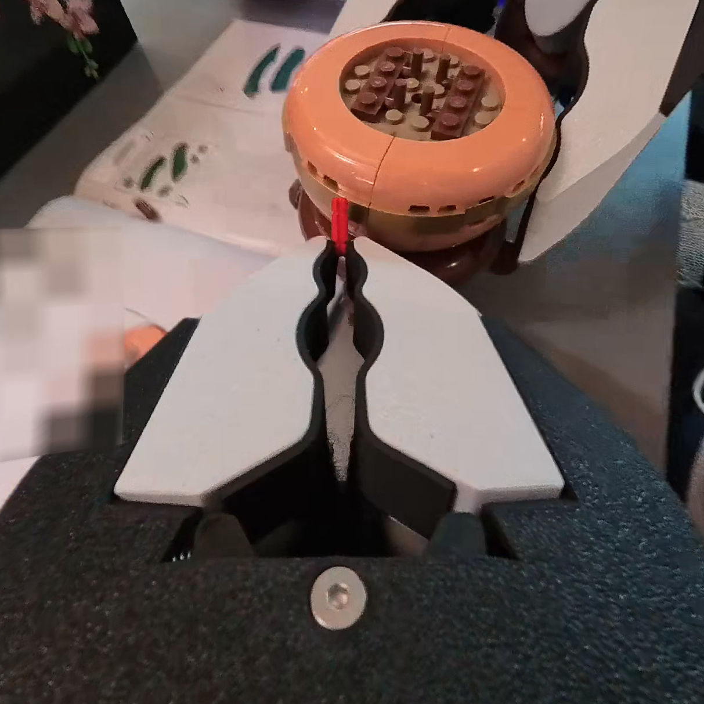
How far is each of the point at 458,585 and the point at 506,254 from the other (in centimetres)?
13.7

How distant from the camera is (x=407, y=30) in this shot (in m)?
0.135

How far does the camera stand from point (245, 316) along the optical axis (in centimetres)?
9.5

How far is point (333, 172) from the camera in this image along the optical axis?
0.391 ft

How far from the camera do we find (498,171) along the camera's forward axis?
0.378 ft

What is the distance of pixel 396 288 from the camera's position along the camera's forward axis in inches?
4.04

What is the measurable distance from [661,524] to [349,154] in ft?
0.322

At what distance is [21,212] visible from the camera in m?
0.258

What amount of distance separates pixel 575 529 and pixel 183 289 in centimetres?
20.6

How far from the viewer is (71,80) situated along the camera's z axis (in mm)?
284

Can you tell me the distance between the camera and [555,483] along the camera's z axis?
0.069 metres

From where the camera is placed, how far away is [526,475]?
0.230ft

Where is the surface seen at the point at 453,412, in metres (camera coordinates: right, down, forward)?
(0.016, 0.009, 0.078)

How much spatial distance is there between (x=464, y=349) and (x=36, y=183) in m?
0.297

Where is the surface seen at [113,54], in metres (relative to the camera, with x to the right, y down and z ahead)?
(-0.176, -0.219, 0.305)

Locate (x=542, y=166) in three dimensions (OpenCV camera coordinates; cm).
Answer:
(5.4, -5.3, 12.6)
